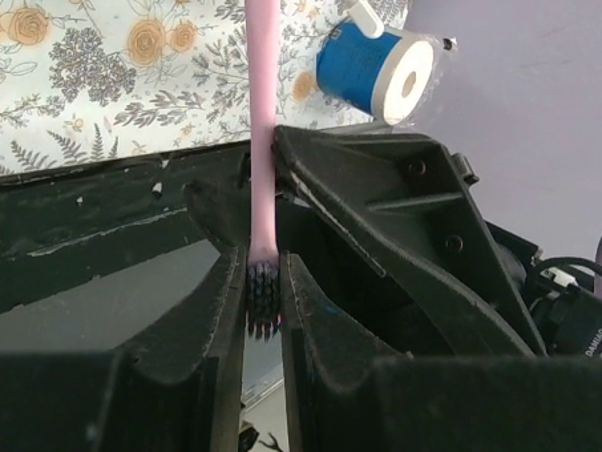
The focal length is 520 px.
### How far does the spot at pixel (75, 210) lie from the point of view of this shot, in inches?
18.1 in

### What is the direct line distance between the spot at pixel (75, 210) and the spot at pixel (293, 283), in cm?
40.3 cm

